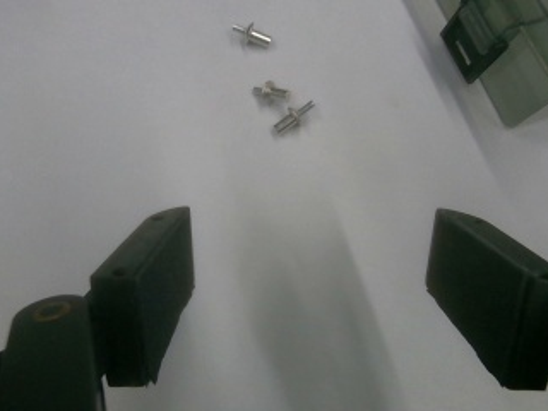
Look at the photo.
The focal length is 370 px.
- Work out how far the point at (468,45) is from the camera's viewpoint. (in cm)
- about 15 centimetres
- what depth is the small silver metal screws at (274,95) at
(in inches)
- about 6 inches
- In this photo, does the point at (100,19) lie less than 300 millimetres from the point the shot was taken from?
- yes
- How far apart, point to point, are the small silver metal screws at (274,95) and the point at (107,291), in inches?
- about 4 inches
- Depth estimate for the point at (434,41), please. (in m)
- about 0.17 metres
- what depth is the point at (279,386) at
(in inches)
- about 5 inches
